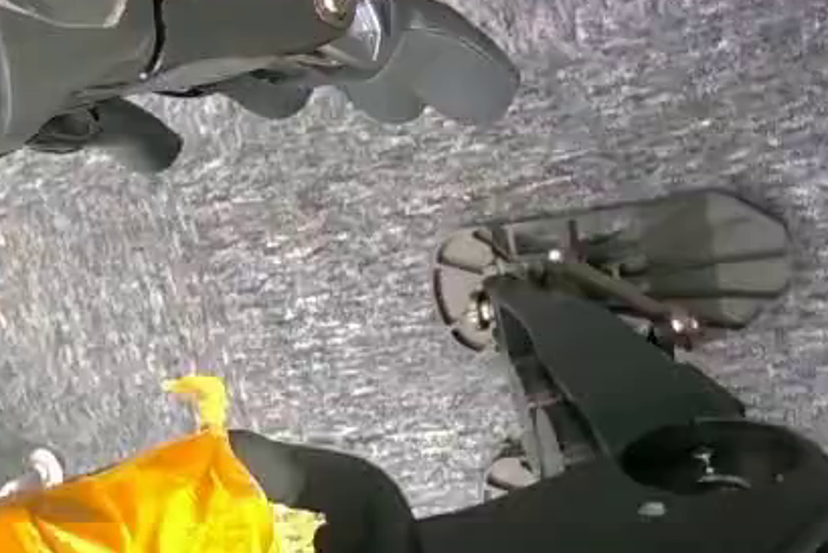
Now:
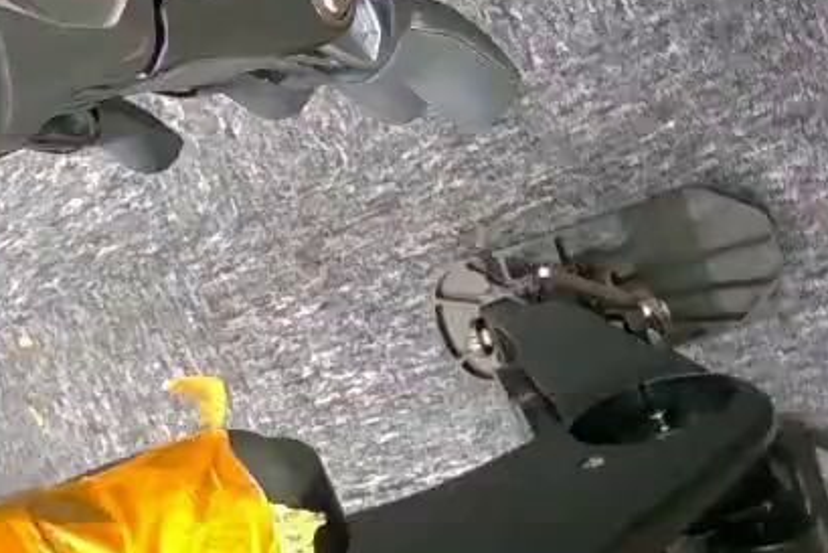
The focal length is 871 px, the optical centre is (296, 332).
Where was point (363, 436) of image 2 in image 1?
[338, 386]
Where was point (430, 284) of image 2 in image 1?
[431, 246]
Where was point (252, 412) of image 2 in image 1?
[227, 346]
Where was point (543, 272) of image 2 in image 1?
[553, 255]
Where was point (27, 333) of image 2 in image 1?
[1, 231]
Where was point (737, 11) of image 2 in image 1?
[797, 16]
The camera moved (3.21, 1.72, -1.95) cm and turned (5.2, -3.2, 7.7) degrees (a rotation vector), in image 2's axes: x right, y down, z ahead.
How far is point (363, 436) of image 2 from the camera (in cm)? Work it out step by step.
In image 1: (338, 386)
Lens distortion: small
With the camera's turn undone = (338, 386) rotated by (-5.2, 3.2, -7.7) degrees = (400, 457)
Disparity in x = 400 - 363 = 37 px
Pixels from centre = 400 - 296 = 104 px
Depth = (focal length × move right - pixels from centre × move ahead) / disparity = (871 × 3.21 - 104 × (-1.95)) / 37 = (2795.91 - (-202.8)) / 37 = 2998.71 / 37 = 81.0 cm
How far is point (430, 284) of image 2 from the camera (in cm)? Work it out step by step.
In image 1: (431, 246)
Lens distortion: small
With the camera's turn undone = (431, 246) rotated by (-5.2, 3.2, -7.7) degrees = (473, 304)
Disparity in x = 473 - 430 = 43 px
Pixels from centre = 473 - 296 = 177 px
Depth = (focal length × move right - pixels from centre × move ahead) / disparity = (871 × 3.21 - 177 × (-1.95)) / 43 = (2795.91 - (-345.15)) / 43 = 3141.06 / 43 = 73.0 cm
